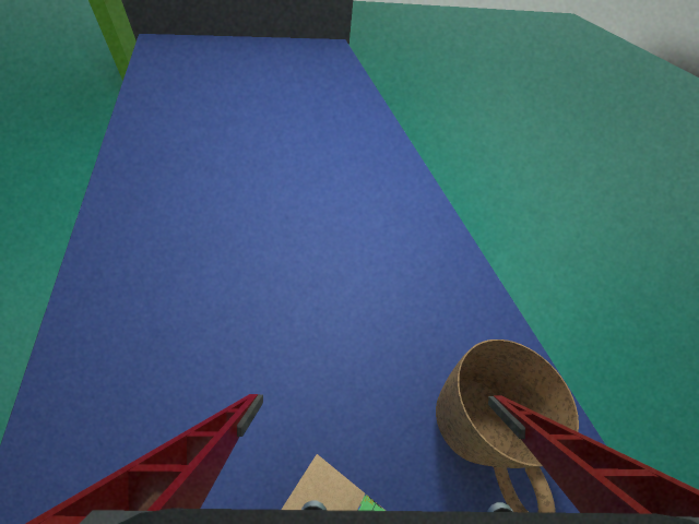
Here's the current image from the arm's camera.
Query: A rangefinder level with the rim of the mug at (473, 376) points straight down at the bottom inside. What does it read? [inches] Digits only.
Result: 3.0
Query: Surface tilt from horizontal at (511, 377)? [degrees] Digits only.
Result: 83
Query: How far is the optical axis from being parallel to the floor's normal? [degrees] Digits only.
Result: 38
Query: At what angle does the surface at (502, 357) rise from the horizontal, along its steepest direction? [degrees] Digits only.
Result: 85
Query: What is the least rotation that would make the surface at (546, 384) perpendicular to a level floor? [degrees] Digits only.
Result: 4
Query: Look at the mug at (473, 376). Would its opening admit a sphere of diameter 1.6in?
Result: Yep.
